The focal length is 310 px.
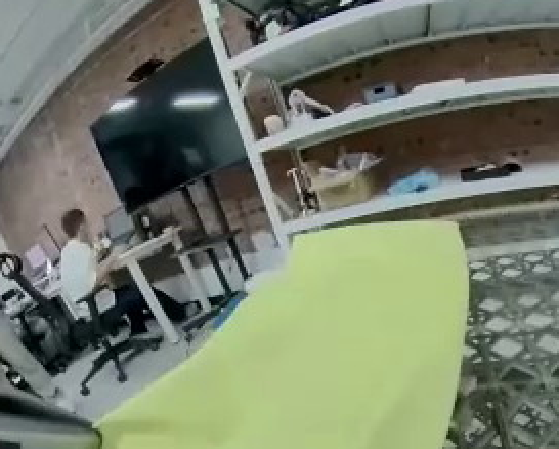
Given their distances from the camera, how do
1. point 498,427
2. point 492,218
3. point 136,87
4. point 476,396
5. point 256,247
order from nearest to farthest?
point 498,427
point 476,396
point 492,218
point 136,87
point 256,247

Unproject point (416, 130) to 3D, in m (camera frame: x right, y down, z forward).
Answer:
(0.793, -0.611, 1.826)

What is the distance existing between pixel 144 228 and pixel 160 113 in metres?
1.04

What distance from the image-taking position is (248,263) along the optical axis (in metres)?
2.54

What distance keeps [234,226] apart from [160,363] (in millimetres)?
1139

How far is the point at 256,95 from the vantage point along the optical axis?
7.117ft

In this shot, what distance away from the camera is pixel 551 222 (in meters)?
0.43

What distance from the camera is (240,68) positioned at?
1.56 metres

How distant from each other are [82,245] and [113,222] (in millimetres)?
461

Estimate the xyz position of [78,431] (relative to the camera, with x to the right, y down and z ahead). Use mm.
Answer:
(-156, 134, 182)

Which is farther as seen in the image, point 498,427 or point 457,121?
point 457,121

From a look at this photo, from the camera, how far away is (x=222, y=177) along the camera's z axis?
2432 millimetres

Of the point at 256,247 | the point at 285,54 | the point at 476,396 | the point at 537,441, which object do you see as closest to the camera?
the point at 537,441

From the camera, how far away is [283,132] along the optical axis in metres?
1.51

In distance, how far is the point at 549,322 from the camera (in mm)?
209

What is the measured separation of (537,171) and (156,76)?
6.921 feet

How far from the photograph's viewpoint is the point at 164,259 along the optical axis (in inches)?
109.90

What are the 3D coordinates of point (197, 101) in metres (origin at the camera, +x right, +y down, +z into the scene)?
(-0.471, -0.707, 1.862)

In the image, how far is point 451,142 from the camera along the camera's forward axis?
5.752ft

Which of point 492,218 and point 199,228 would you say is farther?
point 199,228

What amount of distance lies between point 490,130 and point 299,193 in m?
1.20

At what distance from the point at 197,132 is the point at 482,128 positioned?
64.98 inches
